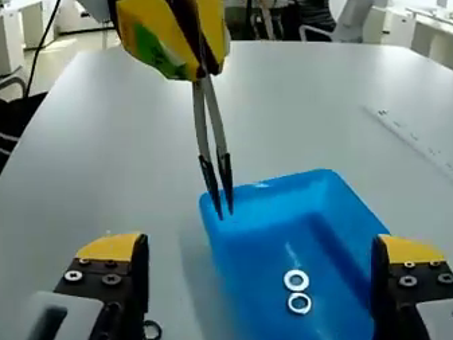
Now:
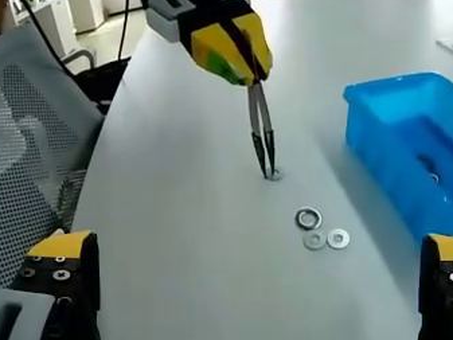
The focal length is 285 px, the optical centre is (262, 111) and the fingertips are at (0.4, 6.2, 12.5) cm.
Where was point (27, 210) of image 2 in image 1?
out of view
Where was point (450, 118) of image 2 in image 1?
[342, 221]
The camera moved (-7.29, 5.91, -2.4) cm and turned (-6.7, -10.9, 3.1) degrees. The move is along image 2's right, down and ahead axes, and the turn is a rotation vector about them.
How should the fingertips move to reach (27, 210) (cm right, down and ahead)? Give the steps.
In image 1: out of view, so can't triangulate
Depth ≈ 17.4 cm
Right of the camera ≈ -20.6 cm
Down from the camera ≈ 8.7 cm
Offset = (right, down, depth) − fingertips = (-20.6, 8.7, 17.4) − (0.4, 6.2, 12.5) = (-21.0, 2.5, 4.9) cm
Between the fingers? no
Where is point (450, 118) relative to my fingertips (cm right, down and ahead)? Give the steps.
In image 1: (342, 221)
Lens distortion: too large to triangulate
Depth ≈ 24.3 cm
Right of the camera ≈ 19.1 cm
Down from the camera ≈ 0.8 cm
Offset = (right, down, depth) − fingertips = (19.1, 0.8, 24.3) − (0.4, 6.2, 12.5) = (18.7, -5.4, 11.8) cm
Between the fingers? no
